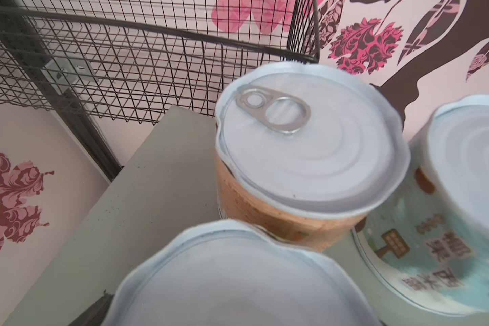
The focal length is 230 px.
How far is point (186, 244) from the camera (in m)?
0.07
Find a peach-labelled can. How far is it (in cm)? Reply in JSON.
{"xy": [309, 161], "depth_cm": 8.3}
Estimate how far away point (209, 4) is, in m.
0.28
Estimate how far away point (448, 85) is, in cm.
33.6
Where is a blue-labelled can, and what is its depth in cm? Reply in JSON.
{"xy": [443, 257], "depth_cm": 8.4}
